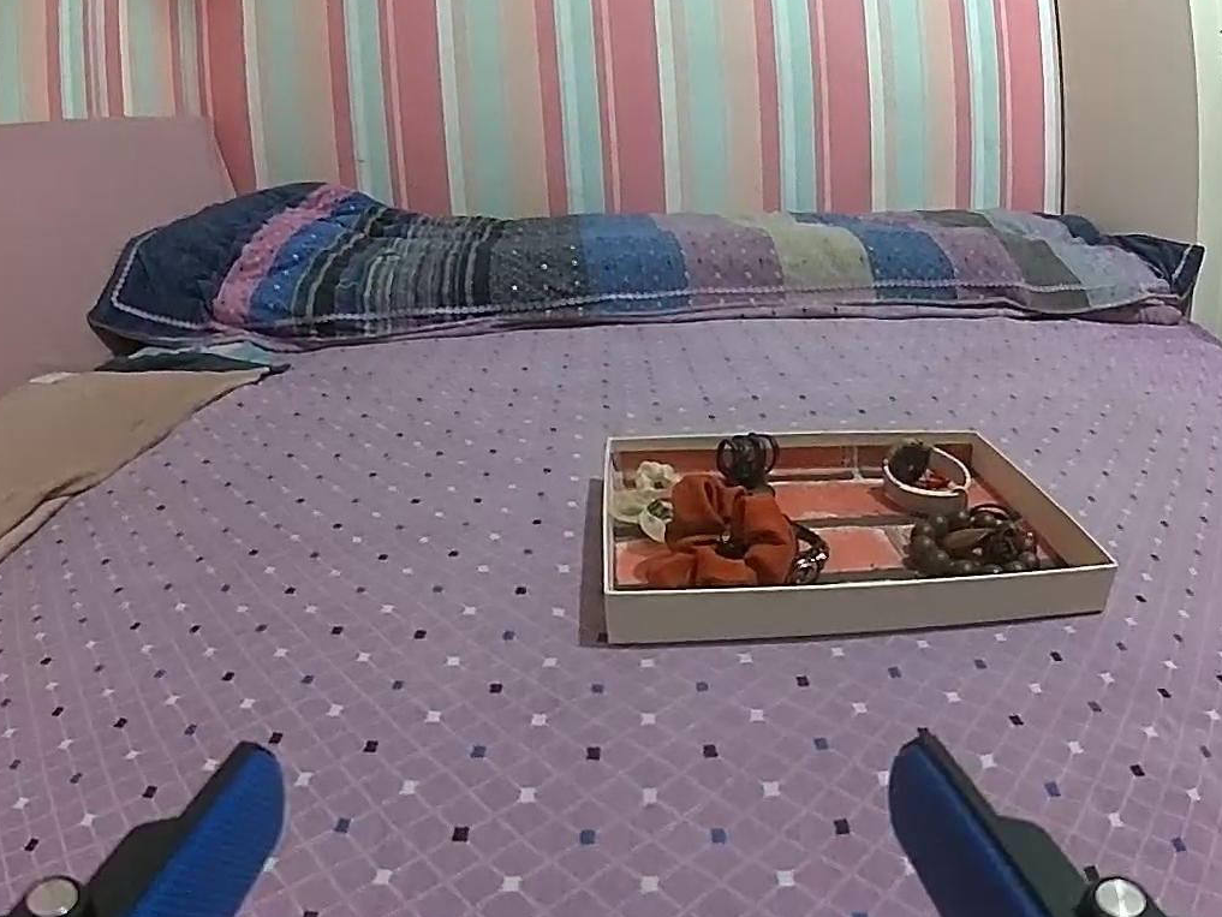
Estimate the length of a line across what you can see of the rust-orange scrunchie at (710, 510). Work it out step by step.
Physical size ~ 7.8 cm
Edge pixels: (667, 530), (791, 530)
Size in the image = 791 - 667 = 124 px
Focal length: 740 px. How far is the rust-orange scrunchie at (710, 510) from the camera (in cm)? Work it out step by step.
Distance from the camera = focal length * physical size / size in the image = 740 * 7.8 / 124 = 46.5 cm
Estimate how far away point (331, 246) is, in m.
1.34
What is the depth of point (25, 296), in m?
0.98
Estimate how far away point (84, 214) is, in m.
1.14
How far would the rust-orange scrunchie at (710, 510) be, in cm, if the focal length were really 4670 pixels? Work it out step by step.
Distance from the camera = focal length * physical size / size in the image = 4670 * 7.8 / 124 = 293.8 cm
